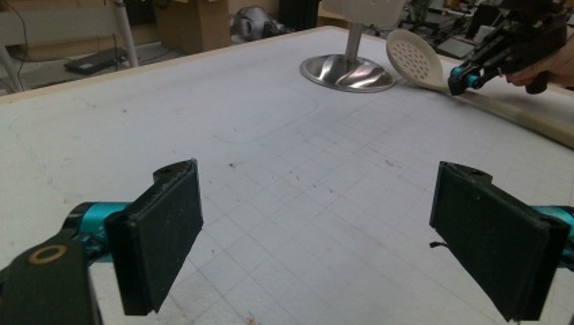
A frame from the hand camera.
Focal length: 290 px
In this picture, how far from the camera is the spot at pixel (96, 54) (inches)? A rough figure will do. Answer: Approx. 80 in
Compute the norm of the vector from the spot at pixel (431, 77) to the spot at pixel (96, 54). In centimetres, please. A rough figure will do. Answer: Approx. 229 cm
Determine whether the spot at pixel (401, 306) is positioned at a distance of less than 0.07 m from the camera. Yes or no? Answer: No
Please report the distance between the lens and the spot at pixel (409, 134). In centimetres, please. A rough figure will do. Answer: Approx. 32 cm
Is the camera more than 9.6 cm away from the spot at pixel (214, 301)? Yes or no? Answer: Yes
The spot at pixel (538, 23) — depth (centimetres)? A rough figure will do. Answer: Approx. 34 cm
